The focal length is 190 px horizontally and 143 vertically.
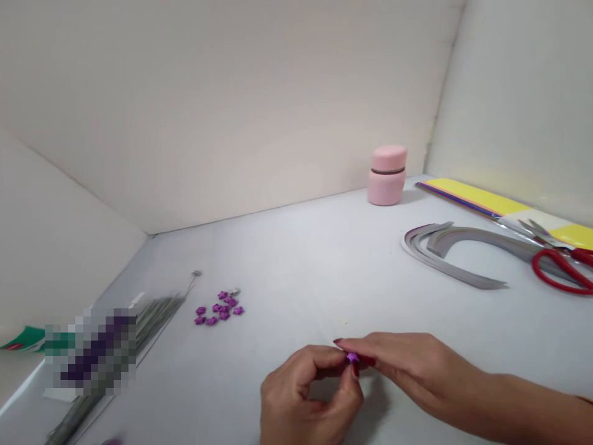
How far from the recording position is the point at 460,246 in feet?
1.05

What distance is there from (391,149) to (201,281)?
49.3 centimetres

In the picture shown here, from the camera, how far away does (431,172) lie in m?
0.54

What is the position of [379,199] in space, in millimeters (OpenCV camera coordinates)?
(201, -73, 459)

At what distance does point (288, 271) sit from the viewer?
33.5 centimetres

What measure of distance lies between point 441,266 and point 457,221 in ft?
0.50

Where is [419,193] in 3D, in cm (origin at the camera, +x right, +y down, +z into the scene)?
(32.0, -10.1, 49.0)

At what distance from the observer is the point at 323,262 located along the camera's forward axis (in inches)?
13.25

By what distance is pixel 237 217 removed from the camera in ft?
1.77

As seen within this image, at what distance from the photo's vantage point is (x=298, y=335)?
0.25 meters

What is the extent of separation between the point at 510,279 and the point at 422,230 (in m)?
0.14

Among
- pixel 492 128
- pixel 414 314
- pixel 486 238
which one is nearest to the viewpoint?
pixel 414 314

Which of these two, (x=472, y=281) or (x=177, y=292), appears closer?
(x=472, y=281)

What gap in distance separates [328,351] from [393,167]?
40.6 cm

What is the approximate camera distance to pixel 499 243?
1.014 ft

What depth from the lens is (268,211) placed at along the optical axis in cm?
54.2

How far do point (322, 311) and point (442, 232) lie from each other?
0.929 ft

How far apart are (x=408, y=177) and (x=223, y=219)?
0.57 m

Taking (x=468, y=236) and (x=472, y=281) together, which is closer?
(x=472, y=281)

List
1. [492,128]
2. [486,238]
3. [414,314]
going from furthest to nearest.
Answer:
[492,128], [486,238], [414,314]

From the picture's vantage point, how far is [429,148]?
20.56 inches

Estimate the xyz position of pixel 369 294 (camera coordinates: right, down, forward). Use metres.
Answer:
(0.105, 0.139, 0.273)
